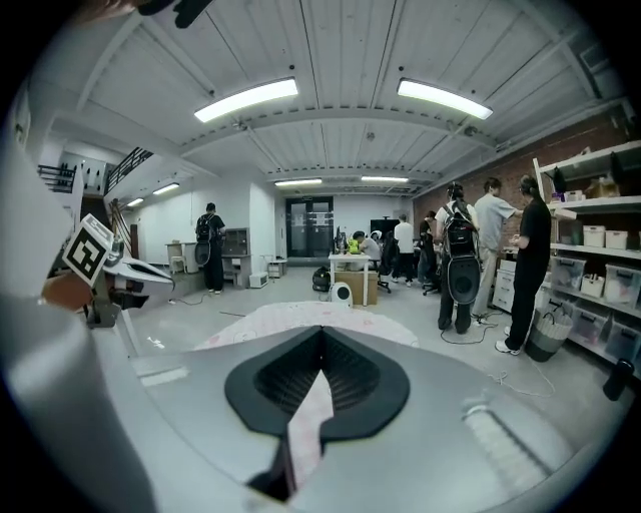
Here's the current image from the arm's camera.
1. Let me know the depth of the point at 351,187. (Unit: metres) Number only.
4.53
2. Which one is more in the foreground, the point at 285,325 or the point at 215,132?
point at 285,325
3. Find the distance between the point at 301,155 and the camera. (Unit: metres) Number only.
2.92
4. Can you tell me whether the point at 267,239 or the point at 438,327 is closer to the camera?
point at 438,327
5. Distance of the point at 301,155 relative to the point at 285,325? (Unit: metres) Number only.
3.39
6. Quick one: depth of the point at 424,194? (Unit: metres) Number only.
4.14
